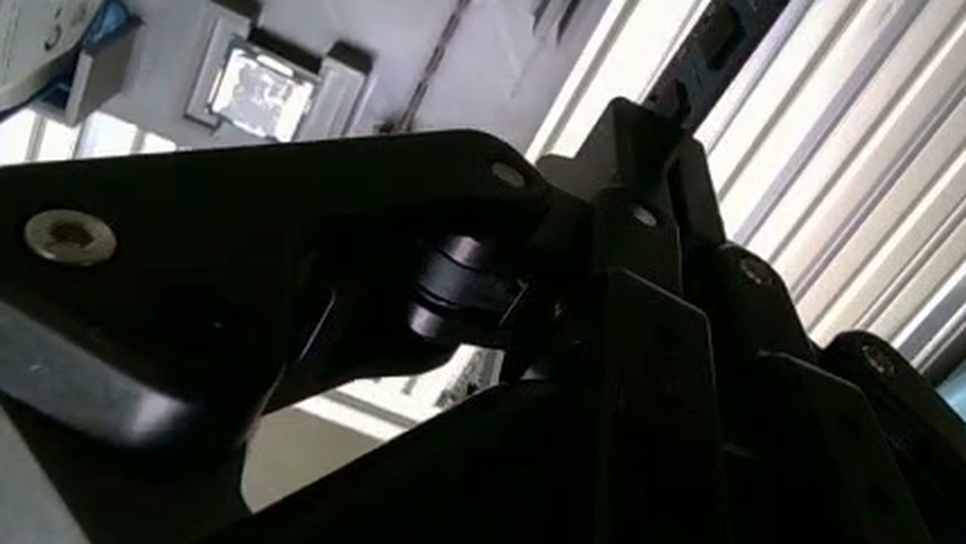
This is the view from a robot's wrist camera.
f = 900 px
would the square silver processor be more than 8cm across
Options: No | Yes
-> No
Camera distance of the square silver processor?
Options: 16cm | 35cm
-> 35cm
